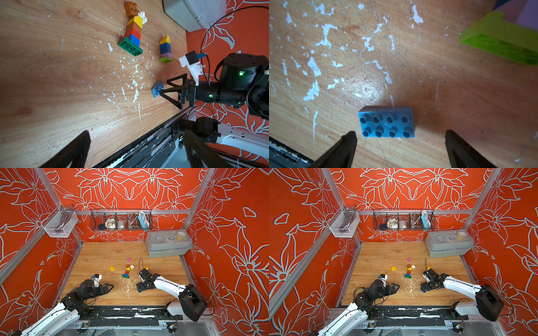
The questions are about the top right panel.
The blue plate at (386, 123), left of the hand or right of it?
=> left
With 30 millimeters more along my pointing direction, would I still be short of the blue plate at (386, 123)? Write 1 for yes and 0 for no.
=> 0
